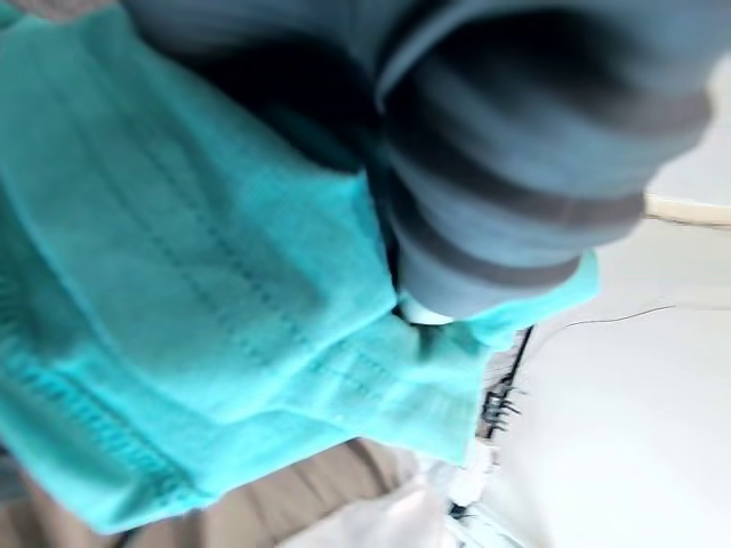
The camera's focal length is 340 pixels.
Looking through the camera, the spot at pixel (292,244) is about 8.0 centimetres away.
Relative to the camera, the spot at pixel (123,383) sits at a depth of 8.1 centimetres.
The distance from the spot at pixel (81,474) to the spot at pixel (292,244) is 7.9 centimetres.
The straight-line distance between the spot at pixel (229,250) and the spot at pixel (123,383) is 4.0 centimetres.
